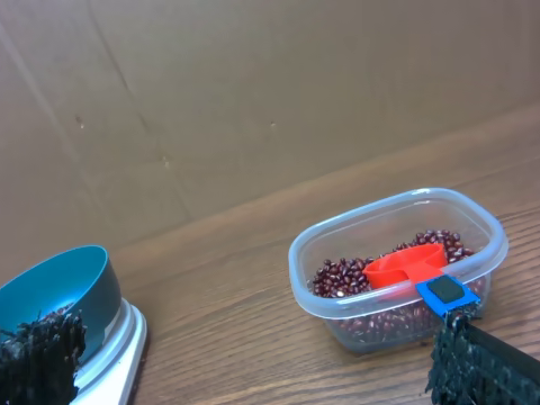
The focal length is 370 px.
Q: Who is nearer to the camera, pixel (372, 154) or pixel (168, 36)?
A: Pixel (168, 36) is closer.
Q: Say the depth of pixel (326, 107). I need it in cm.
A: The camera is 57.6 centimeters from pixel (326, 107).
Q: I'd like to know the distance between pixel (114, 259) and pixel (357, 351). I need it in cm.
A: It comes to 47.6 centimeters.
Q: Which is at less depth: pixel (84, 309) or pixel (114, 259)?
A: Pixel (84, 309) is in front.
